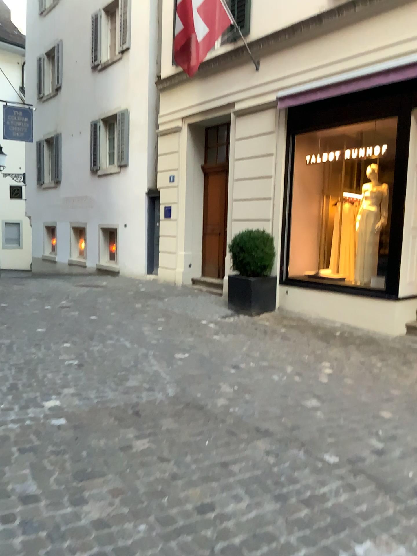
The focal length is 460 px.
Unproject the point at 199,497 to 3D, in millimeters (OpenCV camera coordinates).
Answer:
(-38, 1090, 2238)

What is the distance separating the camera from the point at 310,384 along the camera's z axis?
4164 millimetres

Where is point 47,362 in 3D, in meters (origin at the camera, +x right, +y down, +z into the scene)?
(-1.39, 0.79, 4.02)

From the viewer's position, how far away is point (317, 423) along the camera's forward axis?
332 centimetres

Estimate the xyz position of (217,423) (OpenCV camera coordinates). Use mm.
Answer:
(65, 1023, 3125)

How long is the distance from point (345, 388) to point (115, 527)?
2735 mm

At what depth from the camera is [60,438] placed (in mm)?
2682

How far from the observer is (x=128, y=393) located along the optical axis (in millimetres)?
3531

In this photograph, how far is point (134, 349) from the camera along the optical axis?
473 centimetres

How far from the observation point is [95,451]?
2572 mm

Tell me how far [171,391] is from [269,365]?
51.0 inches

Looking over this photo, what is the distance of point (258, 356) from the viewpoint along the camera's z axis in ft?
16.0

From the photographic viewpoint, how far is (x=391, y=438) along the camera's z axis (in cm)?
317

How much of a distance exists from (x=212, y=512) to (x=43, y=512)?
749mm

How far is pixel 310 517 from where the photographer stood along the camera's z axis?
7.13 feet

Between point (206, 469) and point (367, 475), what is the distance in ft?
3.03
